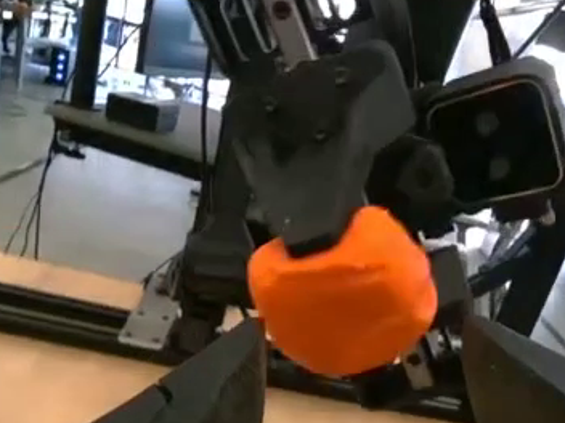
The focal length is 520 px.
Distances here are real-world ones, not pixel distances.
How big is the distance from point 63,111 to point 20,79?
507.7 cm

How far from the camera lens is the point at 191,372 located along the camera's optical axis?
78mm

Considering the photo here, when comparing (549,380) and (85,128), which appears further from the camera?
(85,128)

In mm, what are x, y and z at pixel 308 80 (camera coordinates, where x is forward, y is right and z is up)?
(163, 8, 40)

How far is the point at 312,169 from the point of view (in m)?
0.141

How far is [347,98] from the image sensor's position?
15.8cm

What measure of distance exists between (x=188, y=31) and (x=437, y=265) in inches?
34.71

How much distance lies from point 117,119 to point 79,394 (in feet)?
2.236

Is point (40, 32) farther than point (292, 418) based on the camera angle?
Yes

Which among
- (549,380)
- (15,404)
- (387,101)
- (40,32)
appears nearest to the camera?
(549,380)

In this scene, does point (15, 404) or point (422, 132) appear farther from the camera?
point (15, 404)

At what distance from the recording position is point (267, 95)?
0.167 metres

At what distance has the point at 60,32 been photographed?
5.590m

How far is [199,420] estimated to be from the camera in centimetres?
6.4

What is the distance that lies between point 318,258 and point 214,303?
1.677ft

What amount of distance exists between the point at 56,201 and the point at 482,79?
11.207 ft

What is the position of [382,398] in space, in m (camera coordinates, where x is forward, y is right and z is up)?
(0.217, 0.043, -0.080)

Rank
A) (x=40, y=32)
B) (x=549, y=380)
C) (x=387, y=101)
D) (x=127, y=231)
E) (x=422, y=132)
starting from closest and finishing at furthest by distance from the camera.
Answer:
(x=549, y=380) → (x=387, y=101) → (x=422, y=132) → (x=127, y=231) → (x=40, y=32)

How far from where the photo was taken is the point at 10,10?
16.774ft

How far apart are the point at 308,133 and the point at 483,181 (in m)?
0.081

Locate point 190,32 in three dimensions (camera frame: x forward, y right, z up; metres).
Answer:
(0.963, -0.163, 0.319)

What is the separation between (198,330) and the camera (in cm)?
60.7

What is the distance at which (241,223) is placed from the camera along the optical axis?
568 millimetres
